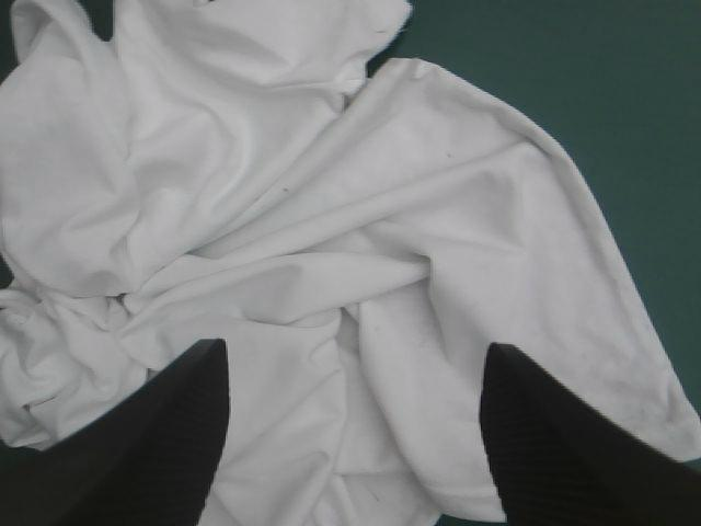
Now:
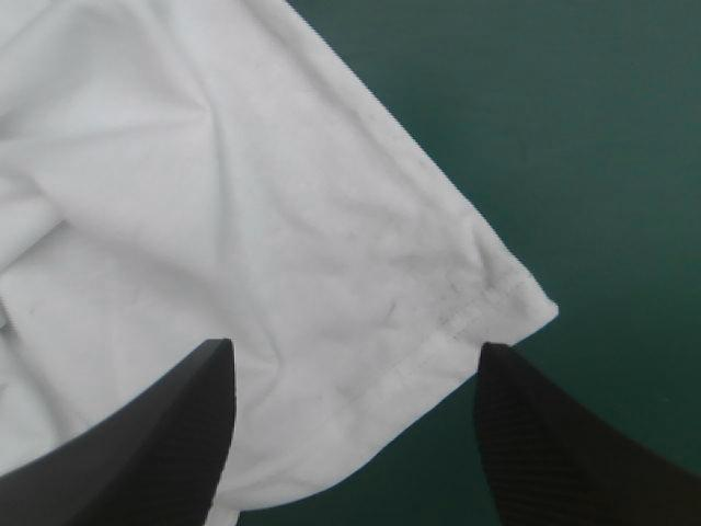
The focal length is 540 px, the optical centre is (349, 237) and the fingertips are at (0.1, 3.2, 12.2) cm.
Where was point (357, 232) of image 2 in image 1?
[588, 355]
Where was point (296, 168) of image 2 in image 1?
[562, 300]
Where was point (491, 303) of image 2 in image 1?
[667, 431]
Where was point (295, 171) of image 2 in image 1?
[560, 302]
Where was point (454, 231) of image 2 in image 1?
[656, 376]
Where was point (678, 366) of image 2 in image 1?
out of view
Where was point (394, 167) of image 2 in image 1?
[628, 322]
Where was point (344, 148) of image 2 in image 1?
[598, 299]
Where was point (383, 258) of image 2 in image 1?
[601, 377]
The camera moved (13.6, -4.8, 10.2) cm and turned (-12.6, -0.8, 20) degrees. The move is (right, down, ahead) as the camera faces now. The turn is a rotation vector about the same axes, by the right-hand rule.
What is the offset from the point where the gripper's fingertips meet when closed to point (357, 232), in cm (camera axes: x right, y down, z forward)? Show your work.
Same point in image 1: (588, 355)
Lens distortion: small
Corrected for the turn = (588, 355) rotated by (12.6, 0.8, -20) degrees = (601, 148)
Disparity in x = 601 - 357 = 244 px
Pixels from centre = 601 - 349 = 252 px
Depth = (focal length × move right - pixels from centre × move ahead) / disparity = (540 × 13.6 - 252 × 10.2) / 244 = (7344 - 2570.4) / 244 = 4773.6 / 244 = 19.6 cm
Right of the camera = (x - centre x) × depth / focal length = (357 - 349) × 19.6 / 540 = 0.3 cm
Down from the camera = (y - centre y) × depth / focal length = (232 - 237) × 19.6 / 540 = -0.2 cm
Offset = (right, down, depth) - fingertips = (0.3, -0.2, 19.6) - (0.1, 3.2, 12.2) = (0.2, -3.4, 7.4) cm
Between the fingers? no
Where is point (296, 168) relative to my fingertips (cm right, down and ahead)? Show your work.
Same point in image 1: (562, 300)
Lens distortion: small
Corrected for the turn = (562, 300) rotated by (12.6, 0.8, -20) degrees = (562, 103)
Disparity in x = 562 - 296 = 266 px
Pixels from centre = 562 - 349 = 213 px
Depth = (focal length × move right - pixels from centre × move ahead) / disparity = (540 × 13.6 - 213 × 10.2) / 266 = (7344 - 2172.6) / 266 = 5171.4 / 266 = 19.4 cm
Right of the camera = (x - centre x) × depth / focal length = (296 - 349) × 19.4 / 540 = -1.9 cm
Down from the camera = (y - centre y) × depth / focal length = (168 - 237) × 19.4 / 540 = -2.5 cm
Offset = (right, down, depth) - fingertips = (-1.9, -2.5, 19.4) - (0.1, 3.2, 12.2) = (-2.0, -5.7, 7.2) cm
Between the fingers? no
